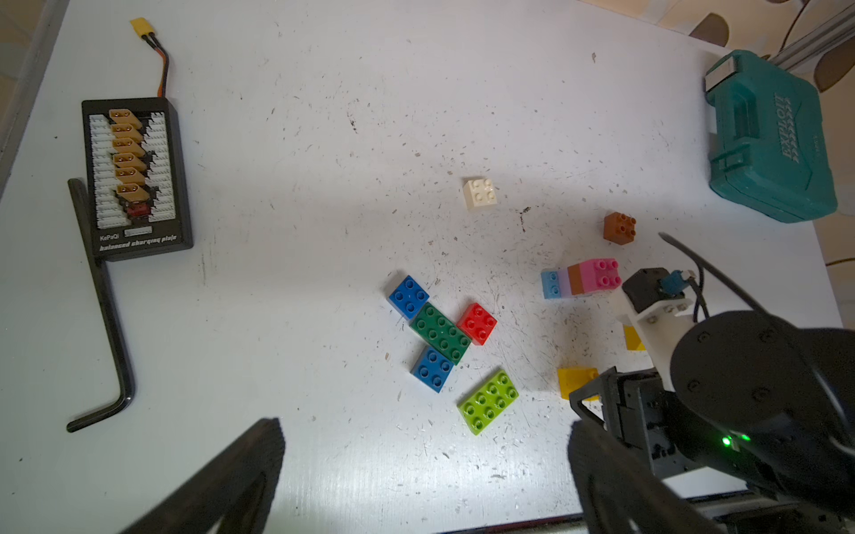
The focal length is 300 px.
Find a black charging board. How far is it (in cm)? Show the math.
Position in the image: (126, 236)
Endpoints: (127, 99), (144, 256)
Span in the image = √((144 − 127)² + (256 − 99)²) = 158 px
Physical span ≈ 14.7 cm
Distance from the camera = focal length × physical span / span in the image = 300 × 14.7 / 158 = 27.9 cm
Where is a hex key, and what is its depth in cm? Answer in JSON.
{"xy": [105, 412], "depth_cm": 24.3}
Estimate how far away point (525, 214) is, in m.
0.386
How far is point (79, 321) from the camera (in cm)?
25.5
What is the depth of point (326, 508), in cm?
26.9
